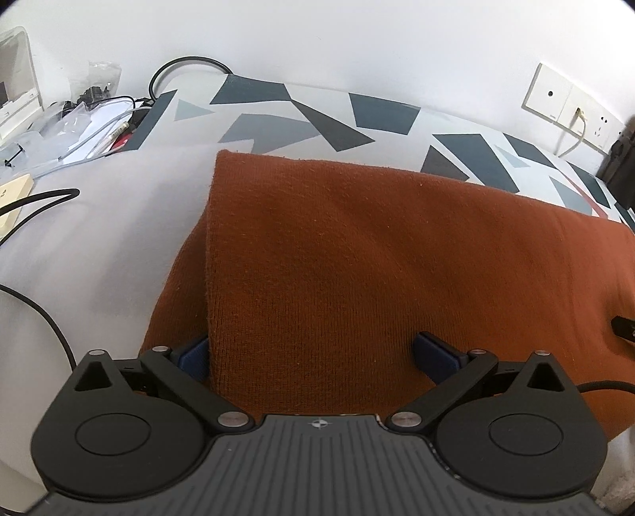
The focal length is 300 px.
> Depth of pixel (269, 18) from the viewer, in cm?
28.7 cm from the camera.
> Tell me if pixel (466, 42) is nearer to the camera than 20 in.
yes
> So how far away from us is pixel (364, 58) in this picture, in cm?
Estimated at 32.9 cm.
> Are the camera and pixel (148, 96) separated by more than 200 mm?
yes
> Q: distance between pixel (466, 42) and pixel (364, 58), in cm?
My estimate is 15.3 cm.
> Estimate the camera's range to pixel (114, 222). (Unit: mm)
I'd say 192 mm.
